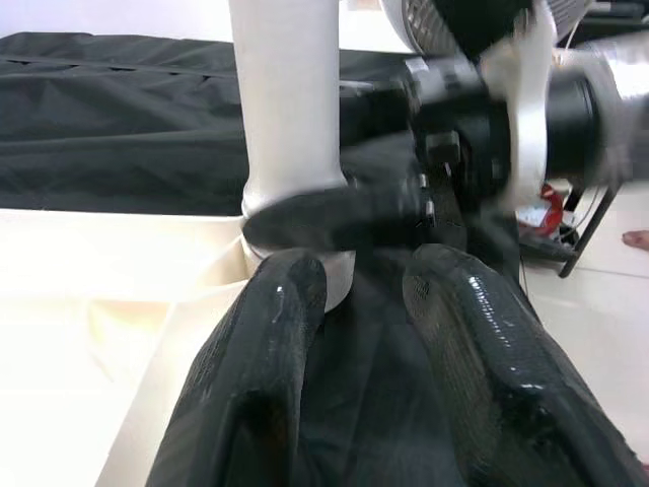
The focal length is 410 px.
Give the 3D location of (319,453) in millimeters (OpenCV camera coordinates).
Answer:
(-4, 82, 160)

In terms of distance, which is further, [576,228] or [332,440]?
[576,228]

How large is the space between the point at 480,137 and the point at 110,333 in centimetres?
18.5

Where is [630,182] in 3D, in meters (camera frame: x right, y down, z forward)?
(0.115, -0.023, 0.156)

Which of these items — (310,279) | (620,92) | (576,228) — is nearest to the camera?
(310,279)

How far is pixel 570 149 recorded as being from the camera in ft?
0.492

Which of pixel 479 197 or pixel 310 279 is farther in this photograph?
pixel 479 197

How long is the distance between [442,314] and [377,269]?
15.2 centimetres

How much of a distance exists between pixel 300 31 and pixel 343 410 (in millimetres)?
148

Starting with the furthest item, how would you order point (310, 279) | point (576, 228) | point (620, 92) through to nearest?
point (576, 228), point (620, 92), point (310, 279)

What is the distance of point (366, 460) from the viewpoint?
0.517ft

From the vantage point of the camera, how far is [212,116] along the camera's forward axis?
0.362 meters

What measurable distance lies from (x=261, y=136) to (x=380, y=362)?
11.2cm

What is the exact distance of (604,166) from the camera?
0.501 ft

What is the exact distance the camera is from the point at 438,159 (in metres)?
0.160

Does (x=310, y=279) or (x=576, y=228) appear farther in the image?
(x=576, y=228)

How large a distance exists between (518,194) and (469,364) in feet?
0.350

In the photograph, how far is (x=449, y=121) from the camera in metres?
0.155

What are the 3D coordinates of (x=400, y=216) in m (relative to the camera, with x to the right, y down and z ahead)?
(0.026, -0.010, 0.149)

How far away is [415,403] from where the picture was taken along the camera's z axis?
0.175 m

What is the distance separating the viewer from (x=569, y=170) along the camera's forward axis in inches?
6.10

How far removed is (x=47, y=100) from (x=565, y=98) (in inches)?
16.16

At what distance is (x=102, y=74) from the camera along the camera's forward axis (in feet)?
1.323
